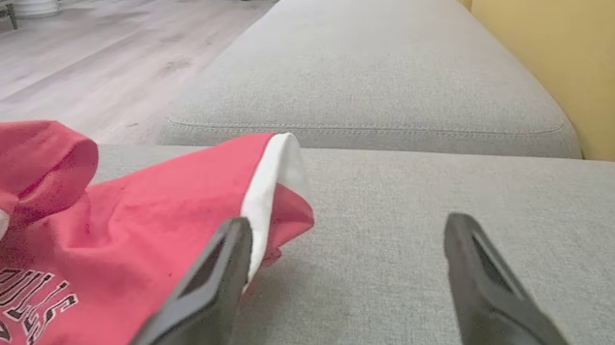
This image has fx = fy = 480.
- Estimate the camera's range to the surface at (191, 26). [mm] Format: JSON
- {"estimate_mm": 2847}
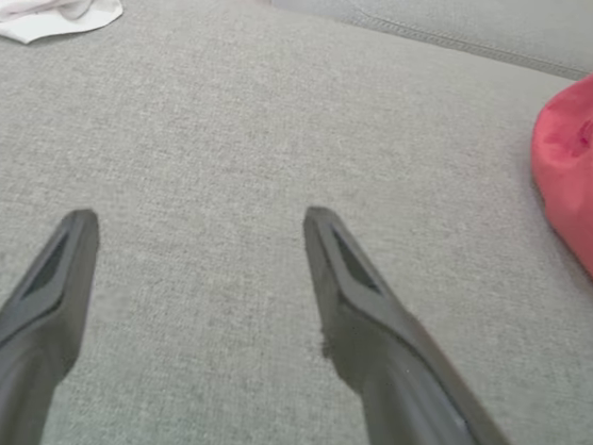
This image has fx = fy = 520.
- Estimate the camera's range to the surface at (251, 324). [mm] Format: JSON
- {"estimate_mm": 184}
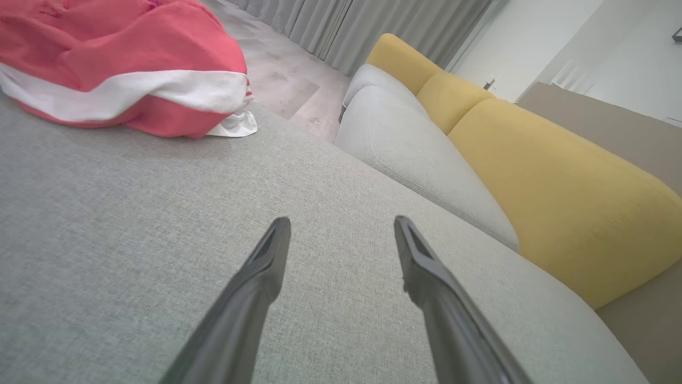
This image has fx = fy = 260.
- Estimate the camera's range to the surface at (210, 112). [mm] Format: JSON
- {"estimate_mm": 227}
